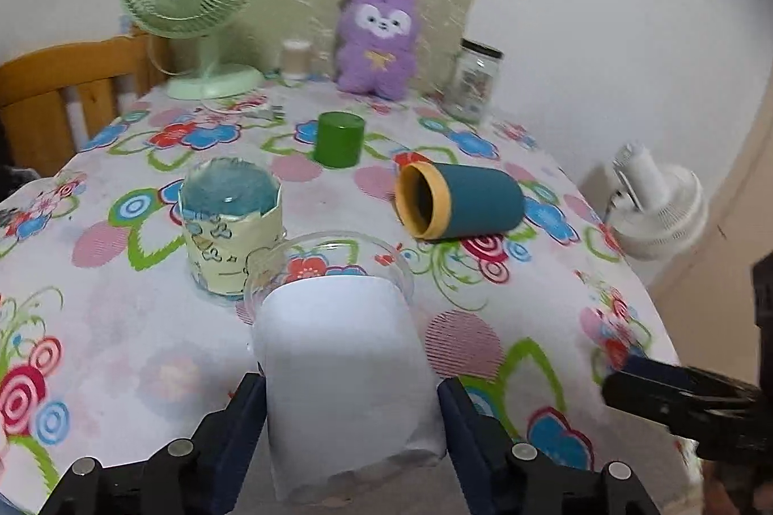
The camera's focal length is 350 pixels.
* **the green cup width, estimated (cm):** 4.8
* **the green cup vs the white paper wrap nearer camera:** white paper wrap
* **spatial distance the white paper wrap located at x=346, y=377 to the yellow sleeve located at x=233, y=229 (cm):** 11.1
